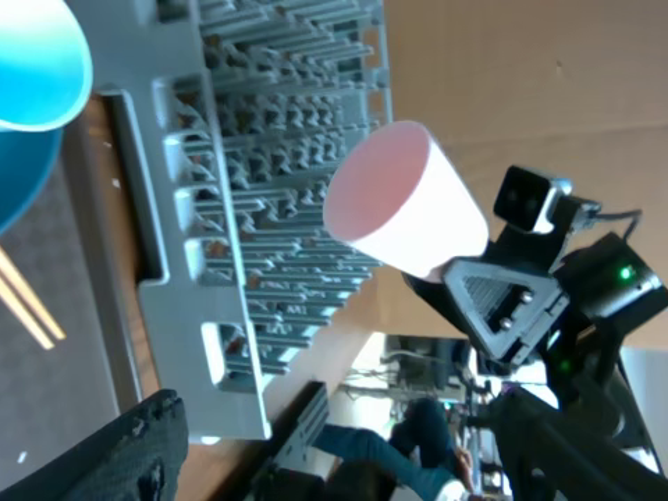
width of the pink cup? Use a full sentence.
The estimated width of the pink cup is 0.068m.
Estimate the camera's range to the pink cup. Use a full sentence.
The estimated depth of the pink cup from the camera is 0.222m.
